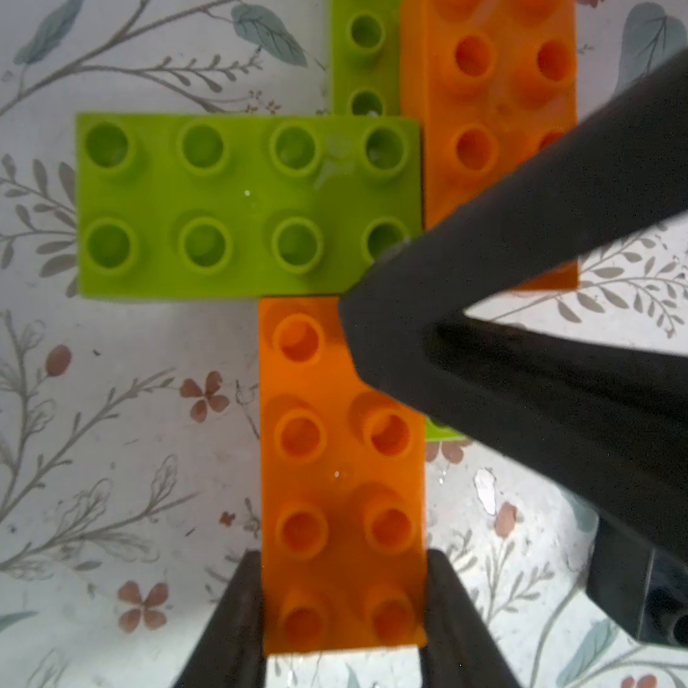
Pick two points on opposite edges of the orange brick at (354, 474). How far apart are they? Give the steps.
Physical size ≈ 3.1 cm
Edge pixels: (262, 476), (424, 473)
Apparent size = √((424 − 262)² + (476 − 473)²) = 162 px
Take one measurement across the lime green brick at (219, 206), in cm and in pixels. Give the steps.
Physical size ≈ 6.3 cm
Edge pixels: (78, 205), (420, 209)
Apparent size = √((420 − 78)² + (209 − 205)²) = 342 px
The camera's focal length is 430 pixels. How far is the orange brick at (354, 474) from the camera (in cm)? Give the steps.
Distance = focal length × physical size / apparent size = 430 × 3.1 / 162 = 8.2 cm
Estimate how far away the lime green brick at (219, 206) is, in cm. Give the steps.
Distance = focal length × physical size / apparent size = 430 × 6.3 / 342 = 7.9 cm
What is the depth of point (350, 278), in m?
0.080
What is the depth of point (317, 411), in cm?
8.1
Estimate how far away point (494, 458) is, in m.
0.117
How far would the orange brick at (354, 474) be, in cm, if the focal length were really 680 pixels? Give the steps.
Distance = focal length × physical size / apparent size = 680 × 3.1 / 162 = 13.0 cm
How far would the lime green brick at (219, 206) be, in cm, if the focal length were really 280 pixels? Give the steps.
Distance = focal length × physical size / apparent size = 280 × 6.3 / 342 = 5.2 cm
